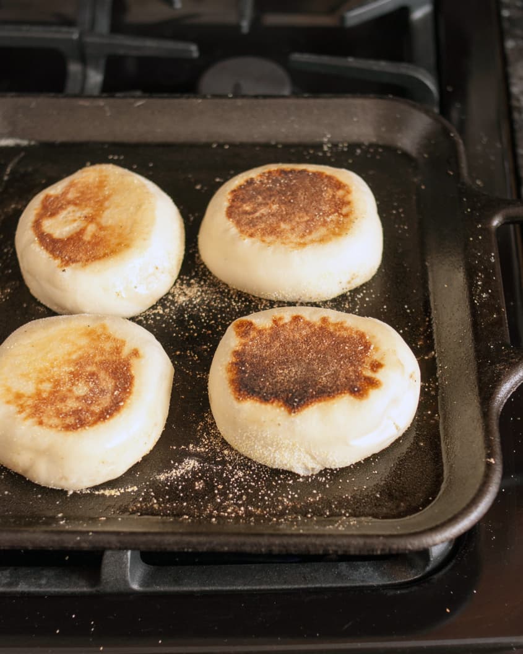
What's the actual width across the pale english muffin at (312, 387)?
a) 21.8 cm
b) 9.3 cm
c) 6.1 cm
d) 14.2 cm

b

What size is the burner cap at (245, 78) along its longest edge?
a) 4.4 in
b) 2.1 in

b

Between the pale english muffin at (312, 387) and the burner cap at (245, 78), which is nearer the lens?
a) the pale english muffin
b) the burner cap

a

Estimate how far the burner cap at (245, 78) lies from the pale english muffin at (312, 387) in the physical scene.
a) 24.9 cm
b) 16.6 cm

a

